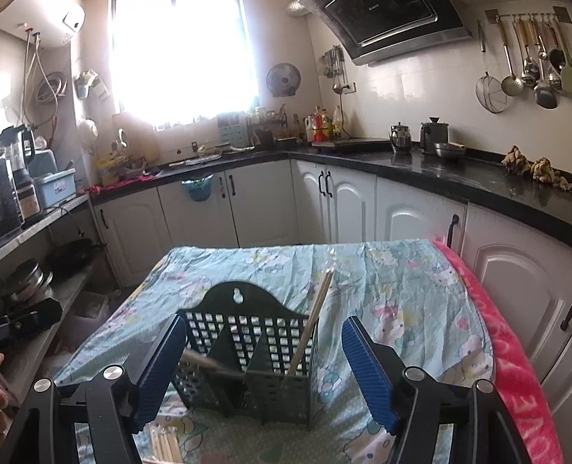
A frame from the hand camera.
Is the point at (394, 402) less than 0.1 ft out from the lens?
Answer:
no
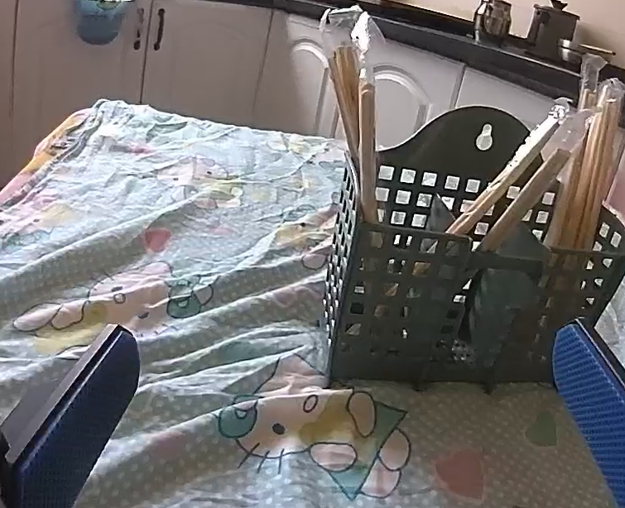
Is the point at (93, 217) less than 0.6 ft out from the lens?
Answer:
no
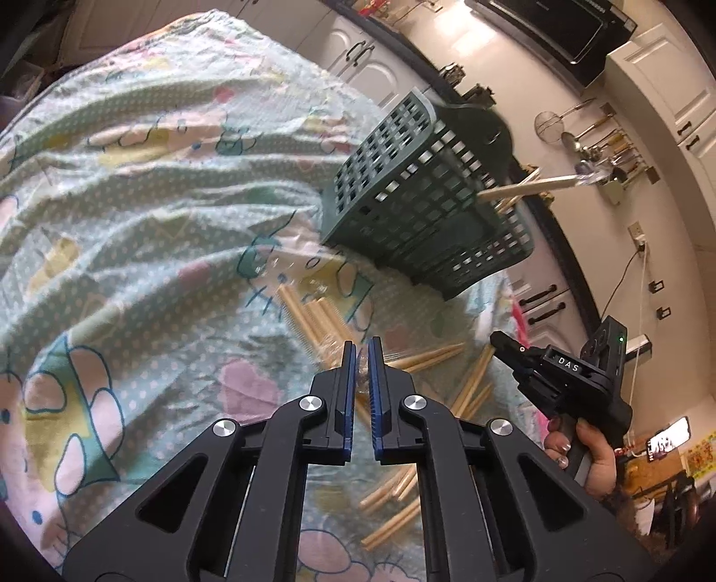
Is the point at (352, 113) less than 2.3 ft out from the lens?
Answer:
yes
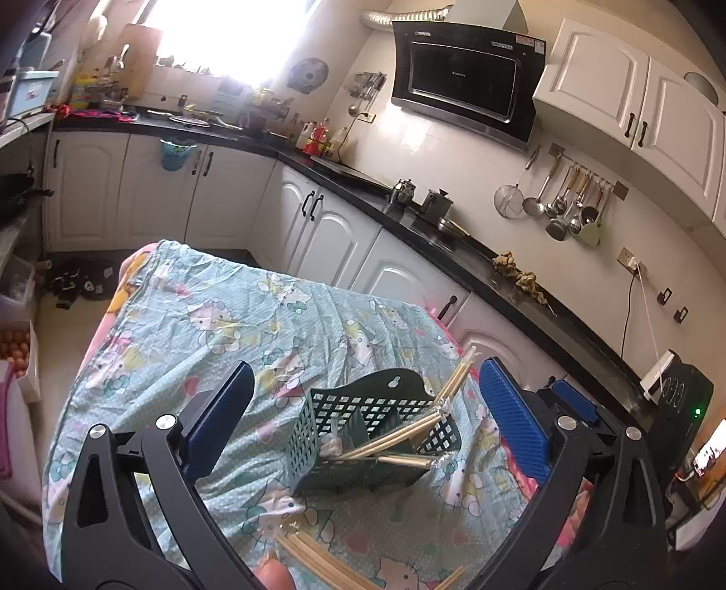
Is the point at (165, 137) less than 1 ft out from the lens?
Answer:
no
